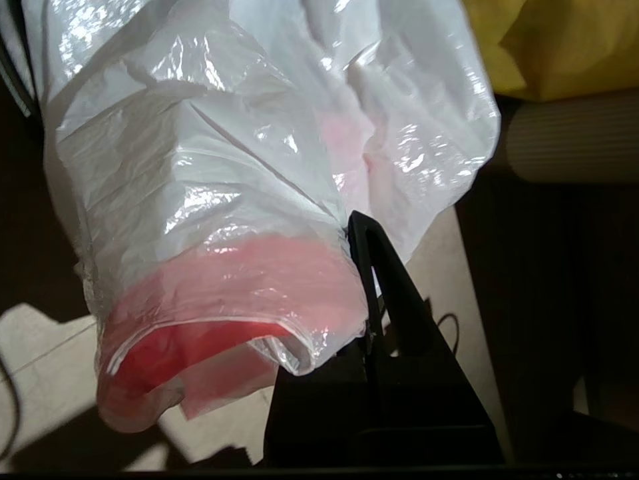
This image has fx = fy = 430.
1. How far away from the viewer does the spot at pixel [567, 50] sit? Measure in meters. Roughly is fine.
0.60 m.
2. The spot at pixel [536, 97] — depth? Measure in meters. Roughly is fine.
0.68 m.
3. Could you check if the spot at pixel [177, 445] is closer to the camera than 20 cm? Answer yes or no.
No.
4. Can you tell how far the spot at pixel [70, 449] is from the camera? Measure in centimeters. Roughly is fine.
44 cm.
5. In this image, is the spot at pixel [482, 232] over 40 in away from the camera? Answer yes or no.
No.
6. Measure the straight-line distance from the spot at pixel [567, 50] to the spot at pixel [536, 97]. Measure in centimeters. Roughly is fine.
8 cm.
